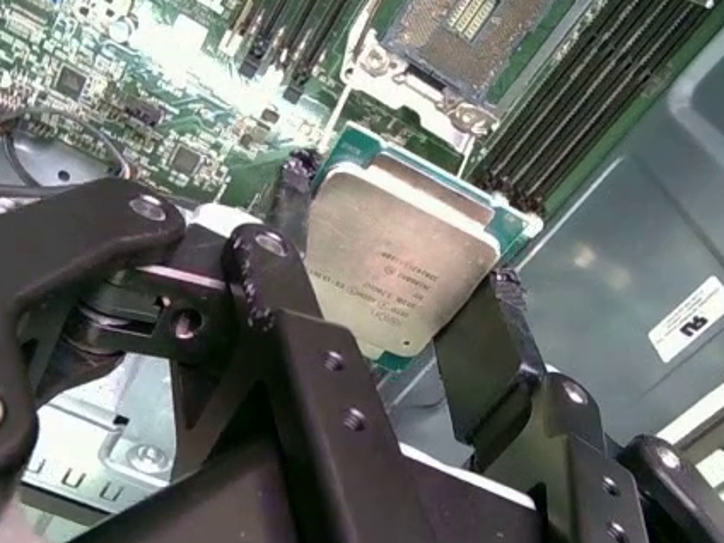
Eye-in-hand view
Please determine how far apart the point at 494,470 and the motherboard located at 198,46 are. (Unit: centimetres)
roughly 22.9 centimetres
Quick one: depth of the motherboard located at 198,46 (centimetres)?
roughly 28.4 centimetres
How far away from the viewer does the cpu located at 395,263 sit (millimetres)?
roughly 147 millimetres
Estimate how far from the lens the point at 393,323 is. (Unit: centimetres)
roughly 15.8 centimetres
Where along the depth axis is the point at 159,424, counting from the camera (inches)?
roughly 11.6 inches
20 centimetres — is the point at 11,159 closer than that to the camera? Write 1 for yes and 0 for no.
0
